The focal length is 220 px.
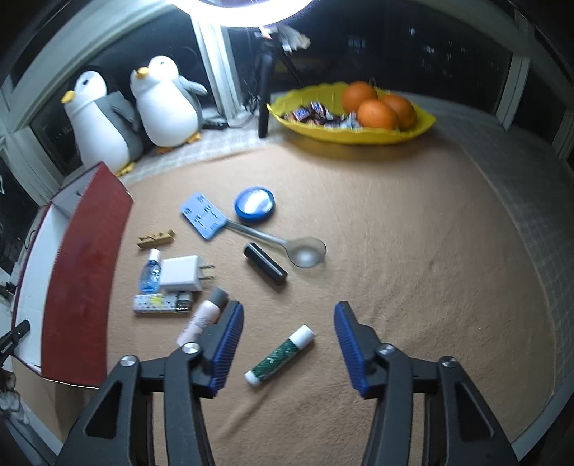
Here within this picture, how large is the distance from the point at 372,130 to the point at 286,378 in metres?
0.316

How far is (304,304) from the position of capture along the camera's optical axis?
0.206m

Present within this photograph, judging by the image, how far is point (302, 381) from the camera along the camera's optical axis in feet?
0.557

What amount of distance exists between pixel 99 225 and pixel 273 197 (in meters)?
0.249

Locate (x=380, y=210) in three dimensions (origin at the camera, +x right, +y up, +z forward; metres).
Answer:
(0.113, 0.047, 0.252)

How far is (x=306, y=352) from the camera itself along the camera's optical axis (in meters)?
0.183

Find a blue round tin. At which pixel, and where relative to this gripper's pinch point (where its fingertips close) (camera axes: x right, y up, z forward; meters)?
[255,205], offset (-0.039, 0.088, 0.128)

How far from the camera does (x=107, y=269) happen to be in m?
0.232

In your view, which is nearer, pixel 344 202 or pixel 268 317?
pixel 268 317

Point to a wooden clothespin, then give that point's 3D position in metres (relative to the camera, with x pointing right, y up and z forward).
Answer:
(156,238), at (-0.172, 0.014, 0.253)

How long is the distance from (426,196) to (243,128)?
0.351 meters

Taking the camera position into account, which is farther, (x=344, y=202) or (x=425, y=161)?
(x=425, y=161)

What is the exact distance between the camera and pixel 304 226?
0.251m

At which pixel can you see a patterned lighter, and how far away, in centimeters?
(161, 304), 20.7 centimeters

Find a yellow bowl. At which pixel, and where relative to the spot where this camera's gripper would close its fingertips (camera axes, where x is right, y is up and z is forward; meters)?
(359, 134), offset (0.099, 0.198, 0.143)

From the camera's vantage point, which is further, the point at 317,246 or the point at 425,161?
the point at 425,161

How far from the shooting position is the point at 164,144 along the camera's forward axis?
37.0 cm

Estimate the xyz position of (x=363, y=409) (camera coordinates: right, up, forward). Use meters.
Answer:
(0.067, -0.141, 0.149)

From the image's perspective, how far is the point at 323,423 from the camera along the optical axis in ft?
0.482

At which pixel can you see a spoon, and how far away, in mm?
[287, 244], 237 mm

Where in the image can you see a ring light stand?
(264, 93)

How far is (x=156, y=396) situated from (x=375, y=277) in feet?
0.869

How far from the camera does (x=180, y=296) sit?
21.2 cm
